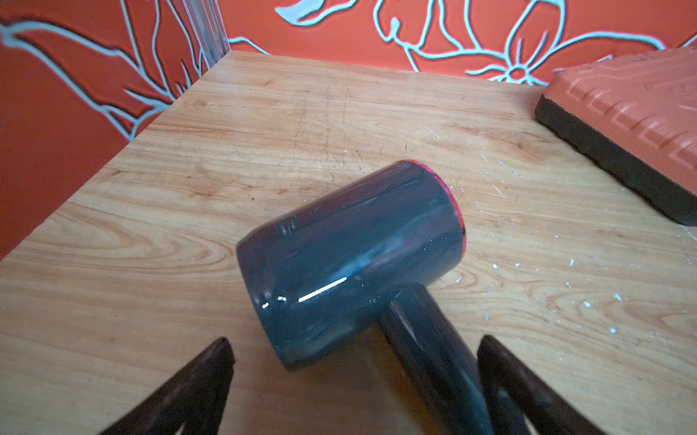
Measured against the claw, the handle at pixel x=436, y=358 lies right.
